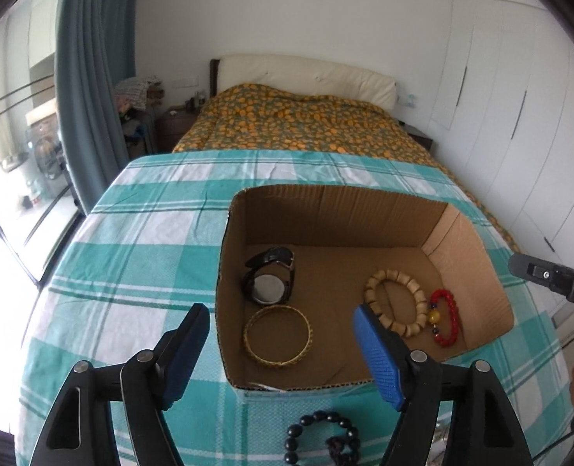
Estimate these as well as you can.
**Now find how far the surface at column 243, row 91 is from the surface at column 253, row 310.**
1.88 m

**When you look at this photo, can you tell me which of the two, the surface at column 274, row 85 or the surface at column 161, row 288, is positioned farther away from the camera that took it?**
The surface at column 274, row 85

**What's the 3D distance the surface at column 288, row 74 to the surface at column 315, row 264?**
2.01 m

